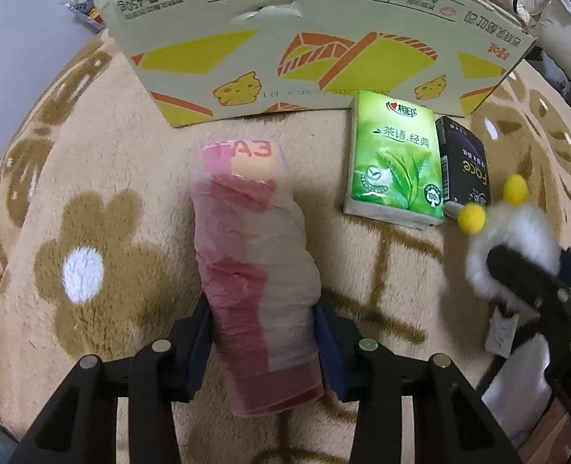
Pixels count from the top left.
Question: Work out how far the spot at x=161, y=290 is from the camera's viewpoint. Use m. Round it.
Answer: Approx. 0.12m.

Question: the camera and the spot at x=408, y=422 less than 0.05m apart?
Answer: No.

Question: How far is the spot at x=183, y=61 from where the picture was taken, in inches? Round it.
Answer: Approx. 4in.

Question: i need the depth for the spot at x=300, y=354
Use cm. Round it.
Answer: Approx. 10cm.

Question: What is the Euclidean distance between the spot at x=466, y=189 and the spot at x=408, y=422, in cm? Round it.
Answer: Approx. 14cm.

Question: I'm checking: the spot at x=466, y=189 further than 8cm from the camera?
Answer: Yes.

